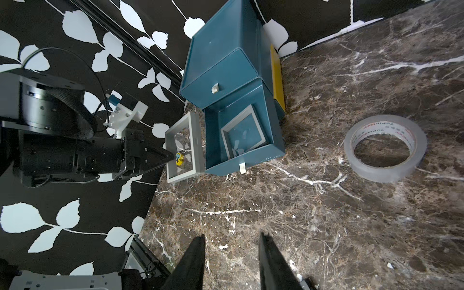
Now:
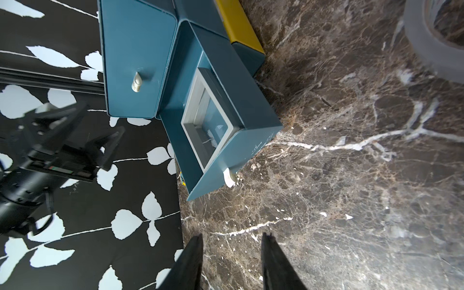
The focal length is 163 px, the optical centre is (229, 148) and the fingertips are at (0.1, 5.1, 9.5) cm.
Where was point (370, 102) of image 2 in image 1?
[324, 164]
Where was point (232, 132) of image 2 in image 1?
[263, 144]
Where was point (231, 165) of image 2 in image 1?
[247, 162]
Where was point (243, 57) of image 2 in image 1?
[277, 110]
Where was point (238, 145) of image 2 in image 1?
[262, 151]
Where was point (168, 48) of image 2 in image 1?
[241, 83]
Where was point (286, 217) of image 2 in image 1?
[257, 209]
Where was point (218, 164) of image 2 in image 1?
[239, 158]
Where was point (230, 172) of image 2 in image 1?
[245, 165]
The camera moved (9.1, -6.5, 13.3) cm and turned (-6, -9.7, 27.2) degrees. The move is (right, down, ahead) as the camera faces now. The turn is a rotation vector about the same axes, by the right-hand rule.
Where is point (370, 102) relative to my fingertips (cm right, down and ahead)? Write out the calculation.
In image 1: (324, 164)
Lens distortion: small, but non-square pixels can throw off triangulation
Depth ≈ 17.0 cm
Right of the camera ≈ 14.7 cm
Down from the camera ≈ -4.6 cm
Offset = (right, down, depth) - fingertips = (14.7, -4.6, 17.0) - (0.1, 5.1, 9.5) = (14.6, -9.7, 7.5) cm
Between the fingers? no
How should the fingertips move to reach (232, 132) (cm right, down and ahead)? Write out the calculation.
In image 1: (263, 144)
Lens distortion: small
Corrected for the turn = (263, 144) rotated by (6, 9.7, -27.2) degrees = (283, 104)
Disparity in x = 283 - 232 = 51 px
Pixels from centre = 283 - 229 = 54 px
Depth = (focal length × move right - pixels from centre × move ahead) / disparity = (163 × 9.1 - 54 × 13.3) / 51 = (1483.3 - 718.2) / 51 = 765.1 / 51 = 15.0 cm
Right of the camera = (x - centre x) × depth / focal length = (232 - 229) × 15.0 / 163 = 0.3 cm
Down from the camera = (y - centre y) × depth / focal length = (132 - 148) × 15.0 / 163 = -1.5 cm
Offset = (right, down, depth) - fingertips = (0.3, -1.5, 15.0) - (0.1, 5.1, 9.5) = (0.2, -6.6, 5.5) cm
Between the fingers? no
